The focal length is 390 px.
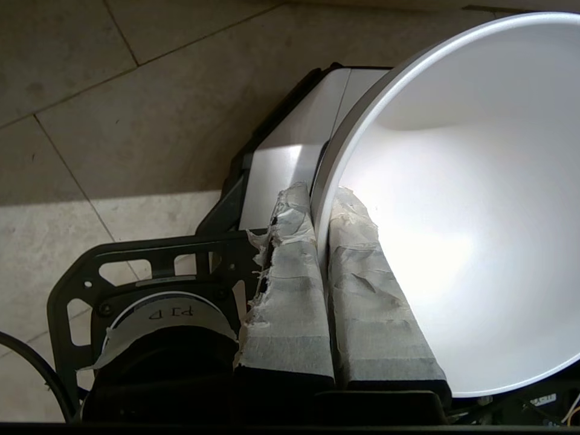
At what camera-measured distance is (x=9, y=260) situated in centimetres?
65.6

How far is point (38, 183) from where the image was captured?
2.117 feet

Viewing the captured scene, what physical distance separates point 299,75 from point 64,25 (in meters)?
0.39

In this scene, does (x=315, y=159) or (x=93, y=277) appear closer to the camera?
(x=93, y=277)

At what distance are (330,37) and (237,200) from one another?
15.94 inches

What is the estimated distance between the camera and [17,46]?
596mm

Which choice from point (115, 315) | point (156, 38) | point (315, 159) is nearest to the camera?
point (115, 315)

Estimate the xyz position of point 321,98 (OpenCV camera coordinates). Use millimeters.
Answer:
(40, -152, 507)

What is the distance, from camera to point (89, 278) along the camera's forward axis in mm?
260

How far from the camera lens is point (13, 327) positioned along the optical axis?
0.68 meters

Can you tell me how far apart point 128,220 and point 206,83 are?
0.923 feet

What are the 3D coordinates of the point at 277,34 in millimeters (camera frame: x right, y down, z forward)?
(-24, -330, 712)

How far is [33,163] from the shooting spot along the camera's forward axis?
636 mm

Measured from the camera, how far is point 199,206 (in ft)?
2.41

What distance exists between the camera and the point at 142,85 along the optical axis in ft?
2.17

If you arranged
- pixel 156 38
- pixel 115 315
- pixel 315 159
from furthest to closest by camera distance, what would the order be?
pixel 156 38, pixel 315 159, pixel 115 315

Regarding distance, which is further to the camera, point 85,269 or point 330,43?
point 330,43

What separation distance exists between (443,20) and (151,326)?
0.84 meters

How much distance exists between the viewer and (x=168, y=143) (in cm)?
69.3

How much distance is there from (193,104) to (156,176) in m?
0.14

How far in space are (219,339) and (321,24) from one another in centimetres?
67.4

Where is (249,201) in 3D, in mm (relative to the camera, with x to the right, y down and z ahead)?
(-55, -21, 524)

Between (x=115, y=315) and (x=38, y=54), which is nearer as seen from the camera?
(x=115, y=315)
